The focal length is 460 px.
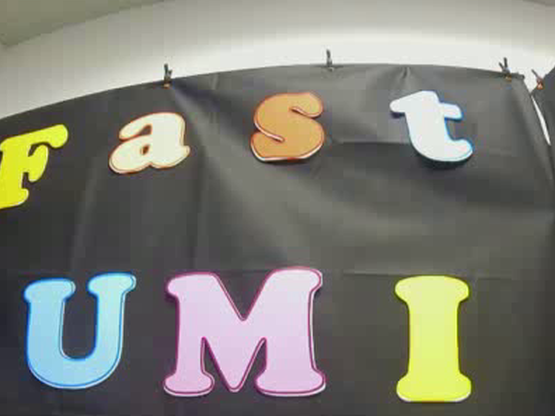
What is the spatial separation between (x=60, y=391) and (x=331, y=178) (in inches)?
34.89

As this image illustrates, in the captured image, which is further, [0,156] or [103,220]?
[0,156]

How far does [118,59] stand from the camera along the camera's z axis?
1.954 m

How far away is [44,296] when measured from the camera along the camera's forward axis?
1072mm

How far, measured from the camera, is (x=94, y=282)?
107.1cm

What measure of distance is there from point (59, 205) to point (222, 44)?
1.078 metres

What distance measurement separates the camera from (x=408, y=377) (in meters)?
0.834

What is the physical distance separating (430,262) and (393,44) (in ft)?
3.911

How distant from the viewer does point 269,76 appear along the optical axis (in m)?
1.431

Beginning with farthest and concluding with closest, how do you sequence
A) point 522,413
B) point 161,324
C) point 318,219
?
point 318,219 → point 161,324 → point 522,413

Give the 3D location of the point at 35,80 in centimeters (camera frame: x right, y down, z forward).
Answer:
(-117.5, -84.0, 203.8)

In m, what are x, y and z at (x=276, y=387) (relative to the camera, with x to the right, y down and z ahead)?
(-0.001, 0.410, 0.854)

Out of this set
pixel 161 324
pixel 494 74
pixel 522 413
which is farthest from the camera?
pixel 494 74

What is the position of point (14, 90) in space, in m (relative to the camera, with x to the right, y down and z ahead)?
(-1.303, -0.810, 2.044)

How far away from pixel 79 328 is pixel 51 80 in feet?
5.224

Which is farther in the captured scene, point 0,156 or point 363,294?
point 0,156

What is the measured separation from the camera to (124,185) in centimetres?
124.2

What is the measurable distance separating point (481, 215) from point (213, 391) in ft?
2.550

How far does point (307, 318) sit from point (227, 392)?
24.6 centimetres

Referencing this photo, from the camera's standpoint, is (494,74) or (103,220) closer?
(103,220)

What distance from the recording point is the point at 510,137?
46.65 inches

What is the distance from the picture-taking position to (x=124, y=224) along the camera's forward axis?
1160mm

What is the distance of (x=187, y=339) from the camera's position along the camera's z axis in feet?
3.088
